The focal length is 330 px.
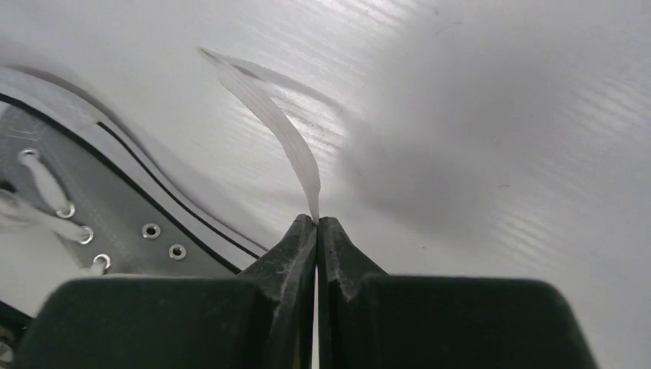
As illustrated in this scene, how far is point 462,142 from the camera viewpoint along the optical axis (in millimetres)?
159

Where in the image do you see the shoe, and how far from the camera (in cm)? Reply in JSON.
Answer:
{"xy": [92, 200], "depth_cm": 17.5}

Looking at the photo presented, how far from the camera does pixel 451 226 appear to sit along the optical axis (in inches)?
6.94

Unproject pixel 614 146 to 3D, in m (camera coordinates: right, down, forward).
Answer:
(0.129, -0.016, 0.145)

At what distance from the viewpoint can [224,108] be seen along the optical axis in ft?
0.586

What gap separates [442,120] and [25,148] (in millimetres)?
215

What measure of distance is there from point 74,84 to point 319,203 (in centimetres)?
16.2

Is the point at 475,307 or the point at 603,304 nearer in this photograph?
the point at 475,307

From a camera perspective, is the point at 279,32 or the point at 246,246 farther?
the point at 246,246

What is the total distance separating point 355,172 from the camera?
0.177m

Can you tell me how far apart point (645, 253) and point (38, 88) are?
328 mm

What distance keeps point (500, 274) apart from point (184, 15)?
21.4cm

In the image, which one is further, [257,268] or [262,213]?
[262,213]

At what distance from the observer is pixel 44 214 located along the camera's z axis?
175 mm

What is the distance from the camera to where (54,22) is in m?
0.181

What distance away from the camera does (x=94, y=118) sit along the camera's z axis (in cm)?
18.8

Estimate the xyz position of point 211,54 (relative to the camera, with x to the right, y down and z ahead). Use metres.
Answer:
(-0.057, -0.066, 0.169)

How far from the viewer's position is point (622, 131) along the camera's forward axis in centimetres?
14.3
